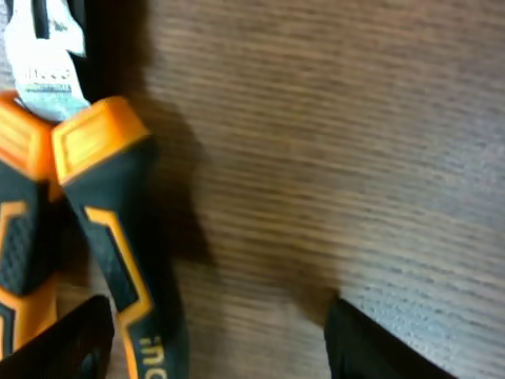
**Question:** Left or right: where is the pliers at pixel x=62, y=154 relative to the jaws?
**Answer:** left

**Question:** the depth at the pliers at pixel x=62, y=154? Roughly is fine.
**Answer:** 3 inches

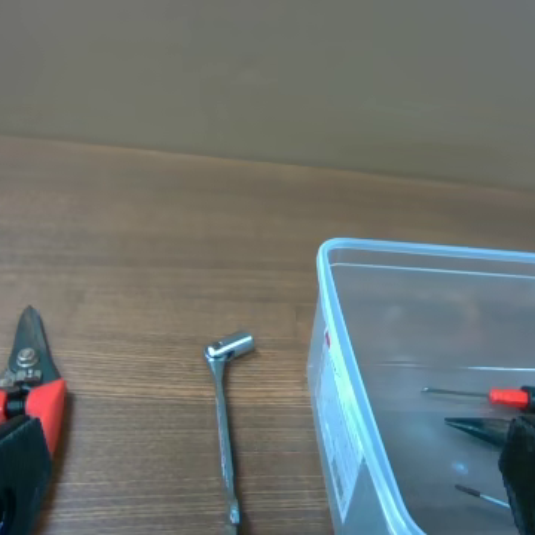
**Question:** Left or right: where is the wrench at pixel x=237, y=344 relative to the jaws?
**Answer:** left

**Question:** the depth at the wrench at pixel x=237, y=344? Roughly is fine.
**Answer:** 13 inches

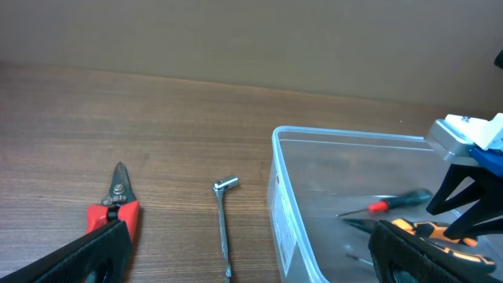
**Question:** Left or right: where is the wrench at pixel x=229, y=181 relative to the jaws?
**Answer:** left

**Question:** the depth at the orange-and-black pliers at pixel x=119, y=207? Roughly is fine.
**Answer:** 11 inches

